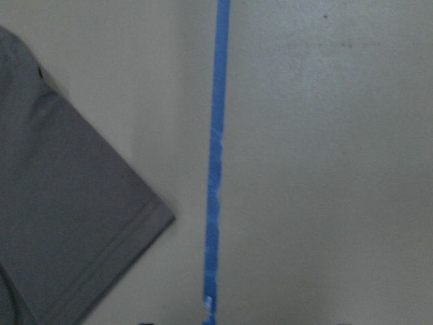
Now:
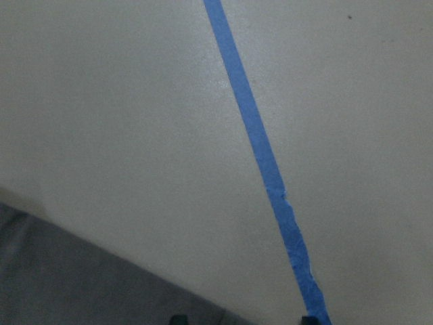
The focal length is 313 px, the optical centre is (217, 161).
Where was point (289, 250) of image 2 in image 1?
[209, 173]
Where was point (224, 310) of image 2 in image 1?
[155, 194]
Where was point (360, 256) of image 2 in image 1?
[254, 193]
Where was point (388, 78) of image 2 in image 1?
[335, 75]
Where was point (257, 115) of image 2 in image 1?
[225, 74]
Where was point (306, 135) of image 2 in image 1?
[254, 100]
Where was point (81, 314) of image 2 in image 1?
[71, 166]
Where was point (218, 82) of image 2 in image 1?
[208, 39]
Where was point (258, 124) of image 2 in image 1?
[223, 81]
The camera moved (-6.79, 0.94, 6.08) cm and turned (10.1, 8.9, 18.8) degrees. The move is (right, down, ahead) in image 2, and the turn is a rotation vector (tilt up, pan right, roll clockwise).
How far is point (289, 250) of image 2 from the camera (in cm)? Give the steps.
Same point in image 1: (209, 173)
Lens distortion: small
With the camera's turn undone = (209, 173) rotated by (-10.1, -8.9, -18.8) degrees = (174, 239)
Disparity in x = 174 - 289 = -115 px
Pixels from centre = 174 - 217 = -43 px
Depth = (focal length * move right - pixels from centre * move ahead) / disparity = (313 * (-6.79) - (-43) * 6.08) / (-115) = (-2125.27 - (-261.44)) / (-115) = -1863.83 / (-115) = 16.2 cm
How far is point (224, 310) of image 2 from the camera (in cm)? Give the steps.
Same point in image 1: (155, 194)
Lens distortion: small
With the camera's turn undone = (155, 194) rotated by (-10.1, -8.9, -18.8) degrees = (124, 282)
Disparity in x = 124 - 224 = -100 px
Pixels from centre = 124 - 217 = -93 px
Depth = (focal length * move right - pixels from centre * move ahead) / disparity = (313 * (-6.79) - (-93) * 6.08) / (-100) = (-2125.27 - (-565.44)) / (-100) = -1559.83 / (-100) = 15.6 cm
